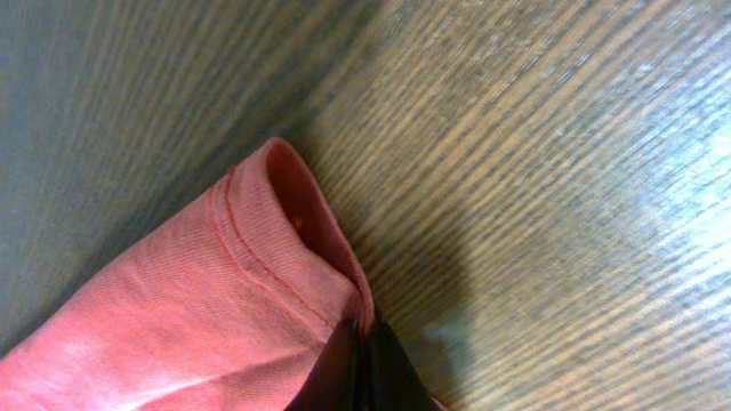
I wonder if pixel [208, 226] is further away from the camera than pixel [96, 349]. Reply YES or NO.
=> NO
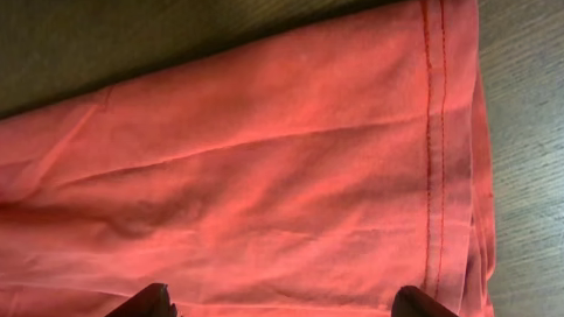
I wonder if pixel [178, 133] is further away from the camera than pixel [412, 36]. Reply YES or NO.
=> YES
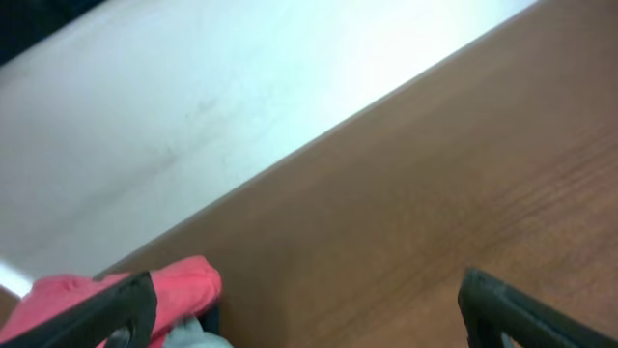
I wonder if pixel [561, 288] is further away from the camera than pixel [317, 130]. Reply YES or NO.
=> NO
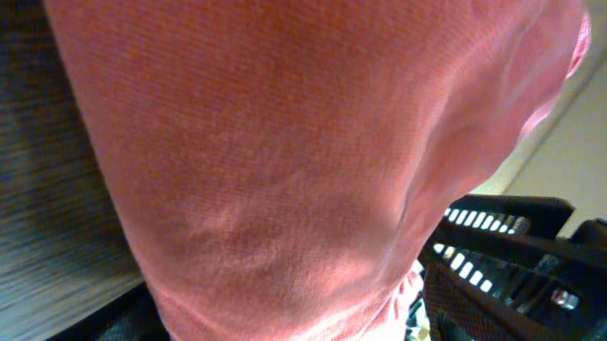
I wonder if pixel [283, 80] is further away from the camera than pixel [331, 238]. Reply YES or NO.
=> NO
